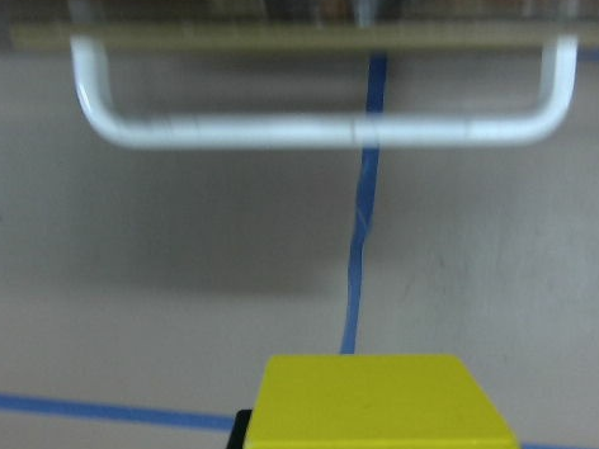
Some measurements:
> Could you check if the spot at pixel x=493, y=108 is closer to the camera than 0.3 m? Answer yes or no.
no
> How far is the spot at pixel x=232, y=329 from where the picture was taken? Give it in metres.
0.382 m, roughly.
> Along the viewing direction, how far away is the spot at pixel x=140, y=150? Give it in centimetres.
It's about 37.0 cm away.
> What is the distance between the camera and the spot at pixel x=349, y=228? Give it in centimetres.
Roughly 37.3 cm.
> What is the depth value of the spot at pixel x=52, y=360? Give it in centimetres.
It's 38.5 cm away.
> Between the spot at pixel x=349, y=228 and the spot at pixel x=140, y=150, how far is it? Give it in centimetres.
14.0 cm or so.
